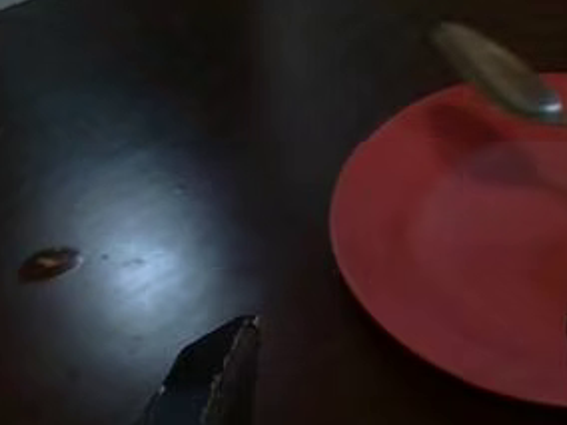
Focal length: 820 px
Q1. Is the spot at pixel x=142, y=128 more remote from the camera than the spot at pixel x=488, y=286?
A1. Yes

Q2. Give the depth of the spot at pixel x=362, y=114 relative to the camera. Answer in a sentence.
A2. The spot at pixel x=362, y=114 appears at a camera distance of 0.443 meters.

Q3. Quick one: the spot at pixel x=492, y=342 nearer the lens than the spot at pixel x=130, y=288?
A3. Yes

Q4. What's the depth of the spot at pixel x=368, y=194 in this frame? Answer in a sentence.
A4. The spot at pixel x=368, y=194 has a depth from the camera of 0.379 meters.

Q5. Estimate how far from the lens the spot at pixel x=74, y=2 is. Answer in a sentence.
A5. The distance from the camera to the spot at pixel x=74, y=2 is 0.580 meters.

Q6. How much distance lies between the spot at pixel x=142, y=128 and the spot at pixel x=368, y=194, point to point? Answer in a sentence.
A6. As the crow flies, the spot at pixel x=142, y=128 to the spot at pixel x=368, y=194 is 0.144 meters.

